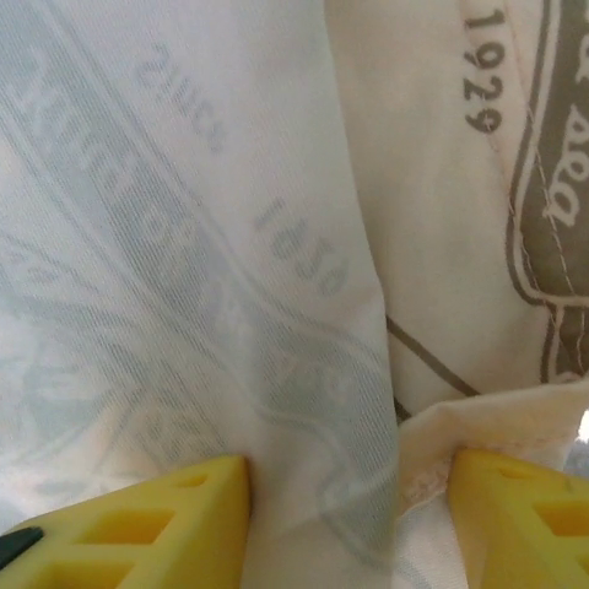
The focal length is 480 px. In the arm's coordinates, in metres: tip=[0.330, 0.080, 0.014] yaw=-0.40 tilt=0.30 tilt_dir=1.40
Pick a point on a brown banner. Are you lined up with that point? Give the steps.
Brown banner: at (574, 184)
Going straight down, the gripper lands at: (354, 476)
Gap right in the image: about 0.039 m
Gap up in the image: about 0.054 m
Image right, in the arm's axes = (cos(yaw), sin(yaw)) = (cos(-0.40), sin(-0.40)) = (0.921, -0.389)
Image up, in the arm's axes = (-sin(yaw), cos(yaw)) = (0.389, 0.921)
Move = gap right * image right + gap up * image up = 0.039 * (0.921, -0.389) + 0.054 * (0.389, 0.921) = (0.057, 0.035) m
Goal = tip + move = (0.330, 0.080) + (0.057, 0.035) = (0.387, 0.115) m
Length of the move = sqrt(0.057^2 + 0.035^2) = 0.067 m
Lined up (within 0.02 m)? 0.067 >= 0.02, so no
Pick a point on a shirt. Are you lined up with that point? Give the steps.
Shirt: at (139, 246)
Going straight down, the gripper lands at: (354, 476)
Gap right in the image: about -0.039 m
Gap up in the image: about 0.045 m
Image right, in the arm's axes = (cos(yaw), sin(yaw)) = (cos(-0.40), sin(-0.40)) = (0.921, -0.389)
Image up, in the arm's axes = (-sin(yaw), cos(yaw)) = (0.389, 0.921)
Move = gap right * image right + gap up * image up = -0.039 * (0.921, -0.389) + 0.045 * (0.389, 0.921) = (-0.018, 0.057) m
Goal = tip + move = (0.330, 0.080) + (-0.018, 0.057) = (0.312, 0.137) m
Length of the move = sqrt((-0.018)^2 + 0.057^2) = 0.060 m
Lined up (within 0.02 m)? 0.060 >= 0.02, so no
